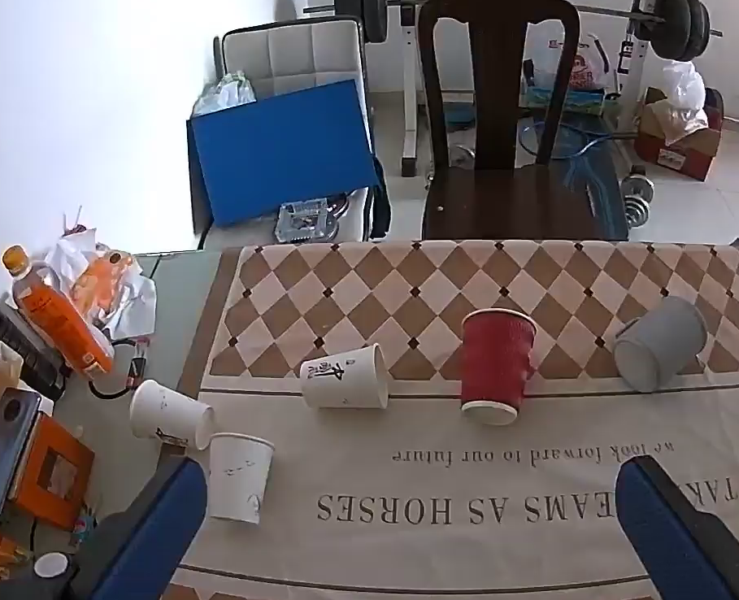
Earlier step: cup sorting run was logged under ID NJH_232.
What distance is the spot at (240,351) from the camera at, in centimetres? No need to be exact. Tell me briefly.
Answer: Around 66 centimetres.
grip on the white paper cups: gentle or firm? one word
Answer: Gentle
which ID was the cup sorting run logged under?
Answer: Logged under NJH_232
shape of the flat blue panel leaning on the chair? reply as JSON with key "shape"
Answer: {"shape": "rectangle"}
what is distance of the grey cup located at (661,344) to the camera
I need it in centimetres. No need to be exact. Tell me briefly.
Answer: 50 centimetres, roughly.
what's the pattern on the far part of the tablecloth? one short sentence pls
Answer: It has a pattern of brown and pale diamonds.
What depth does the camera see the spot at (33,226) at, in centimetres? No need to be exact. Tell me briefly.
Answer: Its depth is about 65 centimetres.
